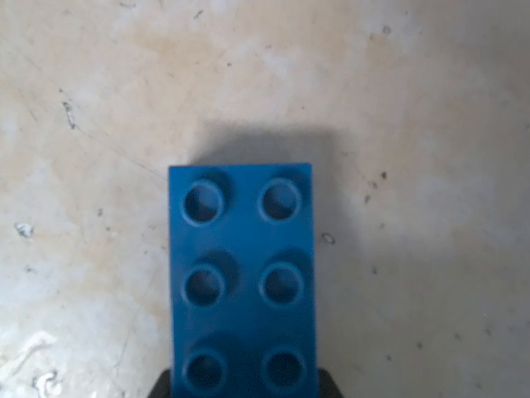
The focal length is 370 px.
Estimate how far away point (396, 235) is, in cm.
9.8
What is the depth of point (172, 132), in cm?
9.9
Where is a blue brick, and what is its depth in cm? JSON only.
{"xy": [241, 209], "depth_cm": 8.0}
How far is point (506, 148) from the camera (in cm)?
9.9
